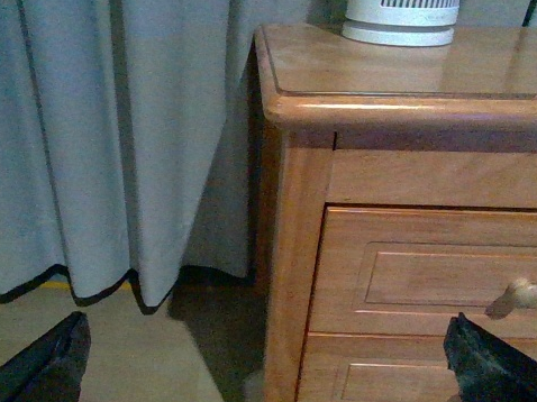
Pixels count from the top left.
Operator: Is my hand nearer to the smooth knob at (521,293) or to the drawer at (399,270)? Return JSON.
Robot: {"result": "drawer"}
